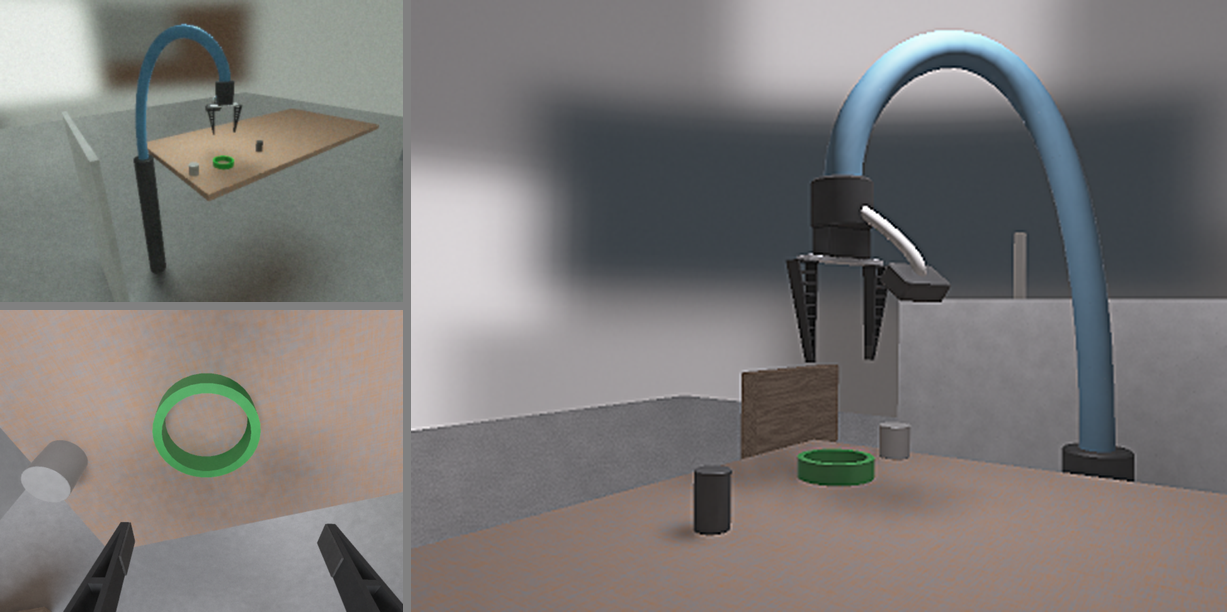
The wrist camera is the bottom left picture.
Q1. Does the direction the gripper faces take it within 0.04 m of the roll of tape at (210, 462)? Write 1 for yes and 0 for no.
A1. 0

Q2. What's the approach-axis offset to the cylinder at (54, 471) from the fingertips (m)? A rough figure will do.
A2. 0.10 m.

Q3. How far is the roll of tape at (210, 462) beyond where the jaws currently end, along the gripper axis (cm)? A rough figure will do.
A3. 13 cm.

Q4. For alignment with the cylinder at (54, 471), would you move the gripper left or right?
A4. Left.

